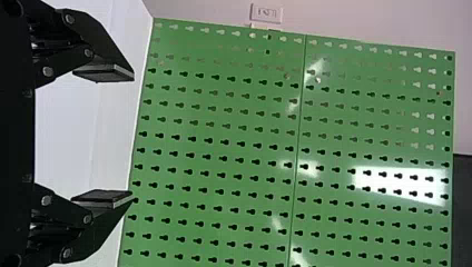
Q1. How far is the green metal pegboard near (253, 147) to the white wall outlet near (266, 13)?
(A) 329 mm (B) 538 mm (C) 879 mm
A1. (B) 538 mm

